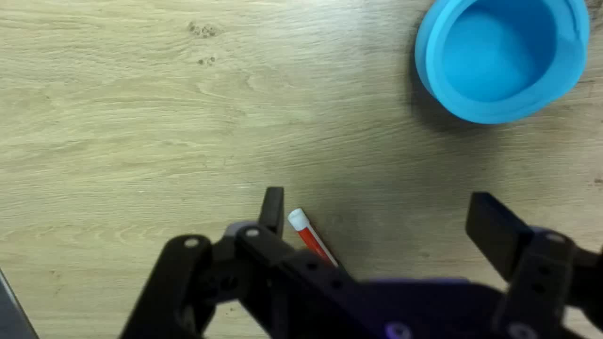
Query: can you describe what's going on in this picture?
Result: a black gripper is reaching in from the bottom of the view over a light wood-grain surface. a round blue container sits at the top right, and a slim red and white item that looks like a marker lies near the left finger. most of the rest of the surface is empty.
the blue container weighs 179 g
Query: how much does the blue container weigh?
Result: the blue container weighs 179 g.
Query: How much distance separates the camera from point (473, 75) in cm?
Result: Approximately 29.1 centimetres.
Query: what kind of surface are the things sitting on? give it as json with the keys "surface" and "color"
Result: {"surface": "wood-grain tabletop or floor", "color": "light brown"}
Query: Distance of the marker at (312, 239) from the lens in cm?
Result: Approximately 37.4 centimetres.
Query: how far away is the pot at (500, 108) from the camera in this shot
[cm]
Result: Approximately 26.7 centimetres.
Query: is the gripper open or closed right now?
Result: the gripper is open, with a wide gap between its fingers.
